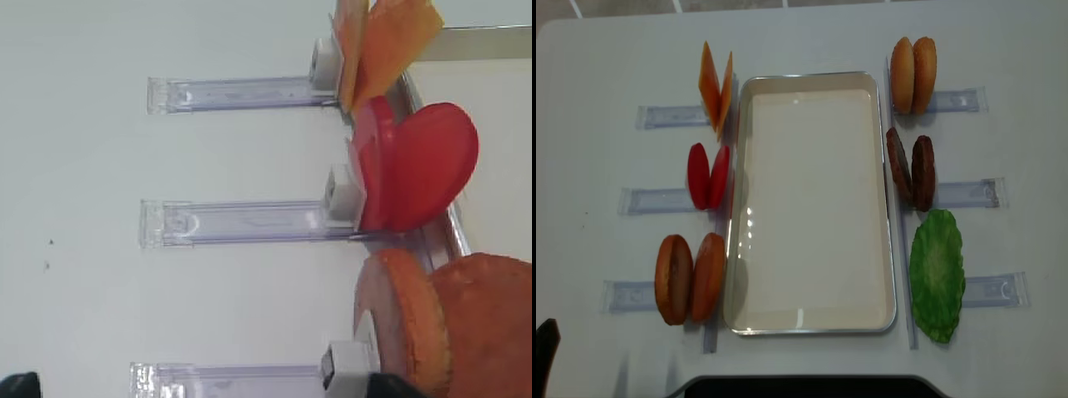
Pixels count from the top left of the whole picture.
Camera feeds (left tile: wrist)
Centering the tool tip on the buns at (483, 341) calls for a sideways translation of 13.6 cm right.
The photo places the buns at (483, 341) at a depth of 27.9 cm.
